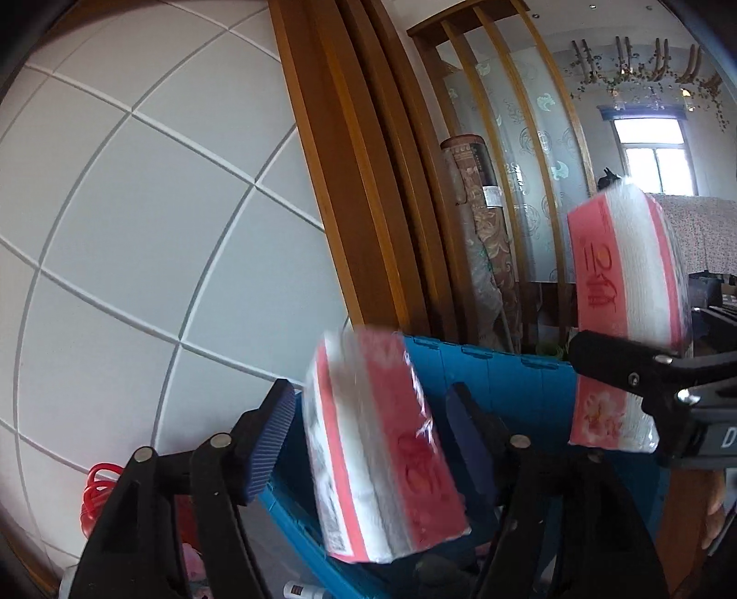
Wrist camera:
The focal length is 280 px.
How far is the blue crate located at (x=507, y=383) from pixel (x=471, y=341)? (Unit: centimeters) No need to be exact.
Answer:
Looks like 62 centimeters.
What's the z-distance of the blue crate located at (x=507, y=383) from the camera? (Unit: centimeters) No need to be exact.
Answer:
42 centimeters or so.
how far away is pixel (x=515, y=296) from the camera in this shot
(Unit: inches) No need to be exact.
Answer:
The camera is 45 inches from pixel (x=515, y=296).
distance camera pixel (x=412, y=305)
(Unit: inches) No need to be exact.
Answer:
31 inches from the camera.
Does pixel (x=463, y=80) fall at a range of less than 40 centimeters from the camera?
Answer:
No.
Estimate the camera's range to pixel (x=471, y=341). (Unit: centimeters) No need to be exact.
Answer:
Roughly 102 centimeters.
